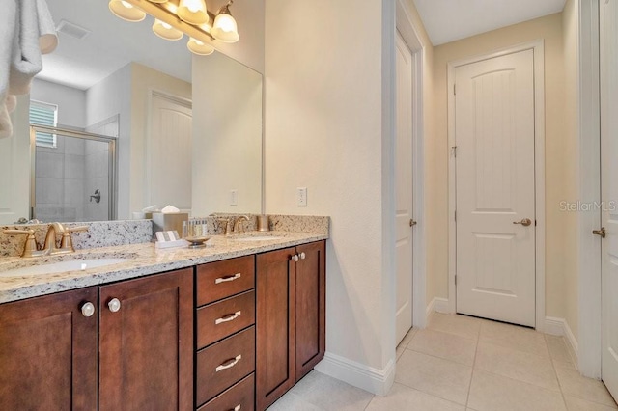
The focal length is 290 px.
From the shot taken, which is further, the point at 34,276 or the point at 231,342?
the point at 231,342

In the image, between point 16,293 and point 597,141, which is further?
point 597,141

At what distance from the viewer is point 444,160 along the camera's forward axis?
2855mm

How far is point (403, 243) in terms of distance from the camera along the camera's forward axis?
2273 millimetres

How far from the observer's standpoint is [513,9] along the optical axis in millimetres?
2357

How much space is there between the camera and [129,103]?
1451 mm

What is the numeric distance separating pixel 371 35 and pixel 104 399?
6.52 ft

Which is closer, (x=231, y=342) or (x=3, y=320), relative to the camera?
(x=3, y=320)

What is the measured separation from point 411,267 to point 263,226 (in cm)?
133

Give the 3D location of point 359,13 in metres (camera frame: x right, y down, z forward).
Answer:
(0.30, -1.13, 1.72)

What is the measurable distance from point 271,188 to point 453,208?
180 cm

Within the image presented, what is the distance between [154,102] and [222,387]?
143 centimetres

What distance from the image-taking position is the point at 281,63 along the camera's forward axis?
2068 mm

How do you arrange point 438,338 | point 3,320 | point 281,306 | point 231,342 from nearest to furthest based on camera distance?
point 3,320, point 231,342, point 281,306, point 438,338

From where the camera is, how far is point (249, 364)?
1285 mm

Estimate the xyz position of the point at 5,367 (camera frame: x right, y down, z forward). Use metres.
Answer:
(-0.70, 0.37, 0.68)

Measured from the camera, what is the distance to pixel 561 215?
7.69ft

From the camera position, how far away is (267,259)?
4.57 feet

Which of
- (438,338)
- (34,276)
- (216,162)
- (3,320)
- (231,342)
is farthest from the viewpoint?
(438,338)

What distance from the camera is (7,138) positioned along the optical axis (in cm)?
109

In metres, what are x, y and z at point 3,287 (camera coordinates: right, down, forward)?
(-0.72, 0.19, 0.69)

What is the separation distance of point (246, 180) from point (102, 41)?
1066mm

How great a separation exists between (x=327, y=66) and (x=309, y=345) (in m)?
1.70
